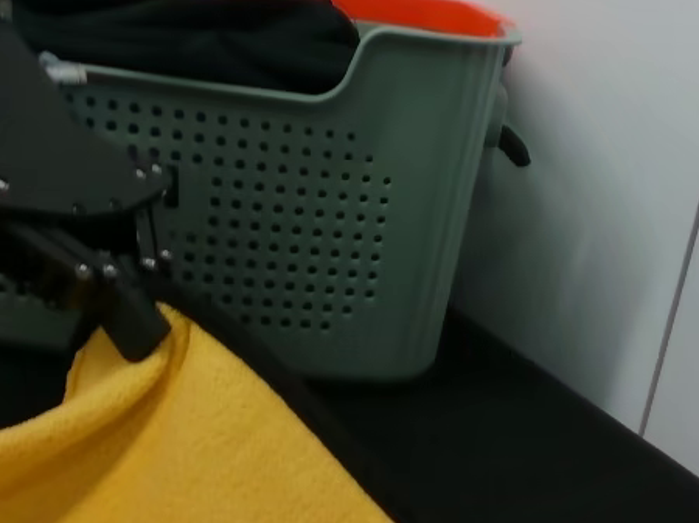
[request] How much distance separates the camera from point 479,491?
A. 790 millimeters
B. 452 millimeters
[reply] B
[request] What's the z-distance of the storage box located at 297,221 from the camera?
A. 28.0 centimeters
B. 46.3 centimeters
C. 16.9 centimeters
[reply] B
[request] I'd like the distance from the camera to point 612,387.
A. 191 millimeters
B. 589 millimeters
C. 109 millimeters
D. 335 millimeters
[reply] B
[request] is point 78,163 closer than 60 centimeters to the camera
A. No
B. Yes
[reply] B
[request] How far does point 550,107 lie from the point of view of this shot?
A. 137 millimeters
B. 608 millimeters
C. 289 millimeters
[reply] B
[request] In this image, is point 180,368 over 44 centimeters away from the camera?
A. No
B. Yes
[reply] A
